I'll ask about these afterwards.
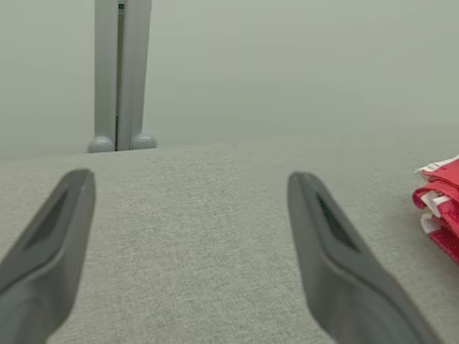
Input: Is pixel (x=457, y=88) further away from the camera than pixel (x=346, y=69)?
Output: Yes.
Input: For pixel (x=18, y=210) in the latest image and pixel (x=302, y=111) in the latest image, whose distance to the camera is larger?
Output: pixel (x=302, y=111) in the latest image
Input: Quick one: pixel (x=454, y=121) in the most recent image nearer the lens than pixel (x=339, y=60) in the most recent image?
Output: No.
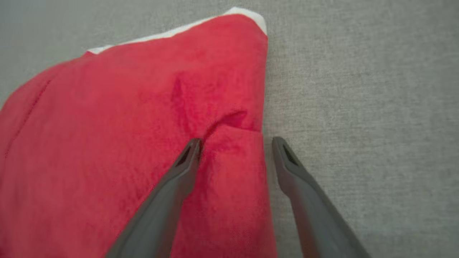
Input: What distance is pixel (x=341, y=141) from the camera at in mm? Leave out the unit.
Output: 99
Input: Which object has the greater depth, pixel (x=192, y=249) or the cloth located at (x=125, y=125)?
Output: cloth located at (x=125, y=125)
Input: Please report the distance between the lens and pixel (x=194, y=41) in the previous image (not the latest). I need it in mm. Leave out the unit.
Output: 720
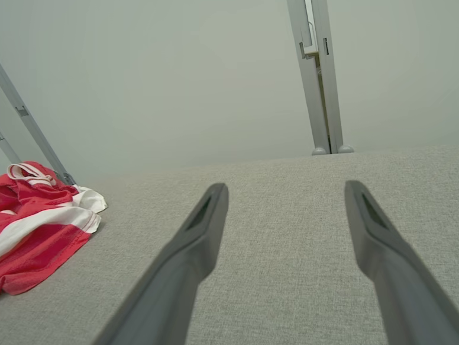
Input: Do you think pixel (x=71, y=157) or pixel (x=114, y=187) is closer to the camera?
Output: pixel (x=114, y=187)
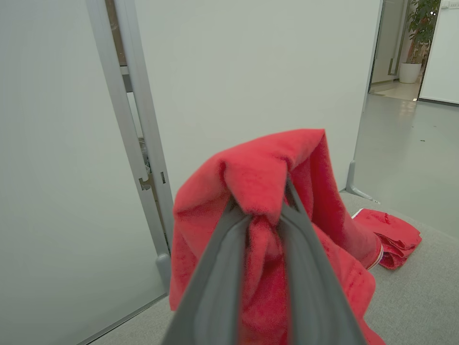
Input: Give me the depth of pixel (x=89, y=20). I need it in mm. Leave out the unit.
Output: 449
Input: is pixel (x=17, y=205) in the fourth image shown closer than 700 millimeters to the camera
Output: Yes.
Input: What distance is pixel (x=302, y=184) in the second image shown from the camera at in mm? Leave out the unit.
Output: 75
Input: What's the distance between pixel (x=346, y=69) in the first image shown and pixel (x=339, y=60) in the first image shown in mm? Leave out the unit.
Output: 24
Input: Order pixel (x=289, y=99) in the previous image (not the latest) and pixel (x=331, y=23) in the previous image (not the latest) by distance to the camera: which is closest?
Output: pixel (x=331, y=23) in the previous image (not the latest)
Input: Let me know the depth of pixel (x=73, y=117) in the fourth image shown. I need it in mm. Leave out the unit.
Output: 499
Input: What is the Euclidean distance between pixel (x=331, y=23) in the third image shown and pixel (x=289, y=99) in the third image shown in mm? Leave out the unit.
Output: 194
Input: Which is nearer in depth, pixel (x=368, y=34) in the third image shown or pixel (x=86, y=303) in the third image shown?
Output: pixel (x=86, y=303) in the third image shown
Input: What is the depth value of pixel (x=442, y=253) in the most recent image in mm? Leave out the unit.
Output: 492
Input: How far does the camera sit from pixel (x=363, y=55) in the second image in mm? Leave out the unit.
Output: 108
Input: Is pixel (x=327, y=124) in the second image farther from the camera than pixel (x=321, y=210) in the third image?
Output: No.
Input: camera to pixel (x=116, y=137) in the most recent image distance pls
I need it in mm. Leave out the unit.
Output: 555
